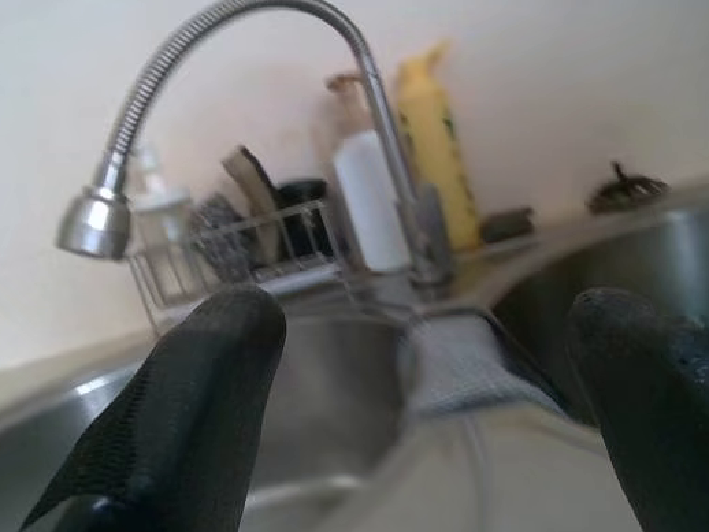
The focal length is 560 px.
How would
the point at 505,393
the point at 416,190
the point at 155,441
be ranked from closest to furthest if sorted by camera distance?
the point at 155,441 → the point at 505,393 → the point at 416,190

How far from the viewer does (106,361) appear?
547 millimetres

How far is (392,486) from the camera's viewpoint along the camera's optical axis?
8.13 inches

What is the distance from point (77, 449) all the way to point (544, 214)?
54.2 centimetres

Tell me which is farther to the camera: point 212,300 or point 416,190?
point 416,190

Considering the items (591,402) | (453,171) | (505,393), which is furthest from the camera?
(453,171)

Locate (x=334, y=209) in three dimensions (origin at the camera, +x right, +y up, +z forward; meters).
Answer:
(-0.018, 0.054, 0.533)

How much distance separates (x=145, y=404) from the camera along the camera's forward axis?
0.067m

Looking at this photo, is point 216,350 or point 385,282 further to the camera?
point 385,282

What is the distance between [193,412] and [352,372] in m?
0.394

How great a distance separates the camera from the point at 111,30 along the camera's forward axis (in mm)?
562

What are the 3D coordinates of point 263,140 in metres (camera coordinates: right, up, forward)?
(-0.092, 0.128, 0.567)

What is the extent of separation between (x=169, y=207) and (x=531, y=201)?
358 mm

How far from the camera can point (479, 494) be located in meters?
0.182

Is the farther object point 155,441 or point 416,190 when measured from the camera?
point 416,190

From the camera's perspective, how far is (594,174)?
1.783 feet

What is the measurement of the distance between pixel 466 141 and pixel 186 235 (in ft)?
0.950

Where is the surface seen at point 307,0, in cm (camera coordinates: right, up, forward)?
(-3.5, 20.0, 41.4)

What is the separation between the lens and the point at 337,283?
0.526 m

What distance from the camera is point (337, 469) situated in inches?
19.56

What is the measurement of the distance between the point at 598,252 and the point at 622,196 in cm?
9.3

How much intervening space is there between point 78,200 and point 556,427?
302 mm

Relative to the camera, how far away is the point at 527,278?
42.5cm
